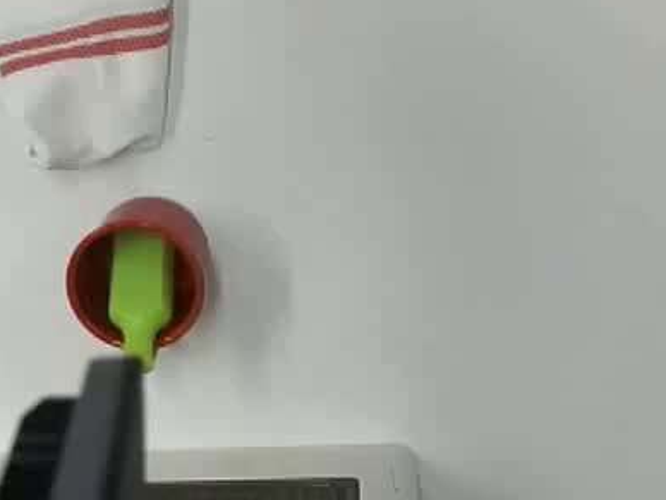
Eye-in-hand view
Query: What's the camera's distance to the round table at x=467, y=81?
Result: 83.8 centimeters
Query: From the round table at x=467, y=81, how far is the surface at x=488, y=236?
Result: 10.9 centimeters
Query: Estimate the true distance between the surface at x=428, y=208 and the surface at x=206, y=250.
Result: 15.5 centimeters
Query: Estimate how far from the lens the surface at x=282, y=444 is.
Result: 93.1 centimeters
Query: Estimate the camera's range to the surface at x=294, y=57.
Result: 83.6 centimeters
Query: Can you tell if the surface at x=488, y=236 is more than 40 centimeters away from the camera?
Result: yes
Query: In this image, is the surface at x=162, y=416 over 180 centimeters away from the camera?
Result: no
Query: How much distance separates the camera from the surface at x=206, y=250?
Result: 87.2 centimeters
